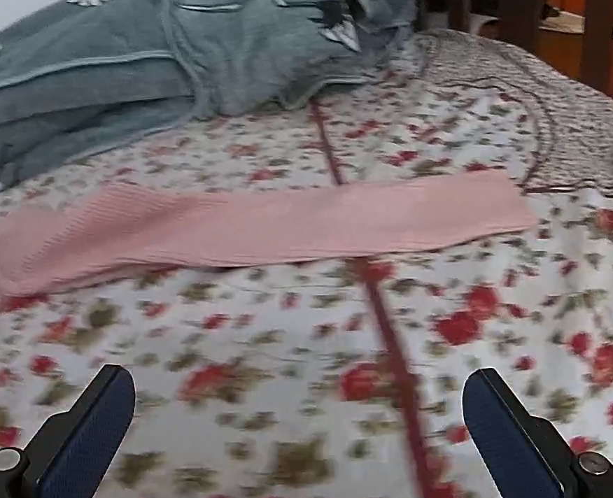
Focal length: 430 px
**Report the depth value at the point at <478, 233>. Spell it out.**
two hundred forty-one millimetres

**Estimate the depth separation of the grey blanket at <123, 77> relative to the point at <219, 308>. Spell it out.**
two hundred twenty-eight millimetres

**What's the depth to the point at <75, 59>? Spell it out.**
four hundred twenty-seven millimetres

**how far away is the pink ribbed garment at <261, 230> from the camera in this shot
Spell it out.**
two hundred eighty-three millimetres

**How much greater is the camera distance to the point at <529, 33> than to the bed at <500, 348>? Spell it out.**
two hundred forty-five millimetres

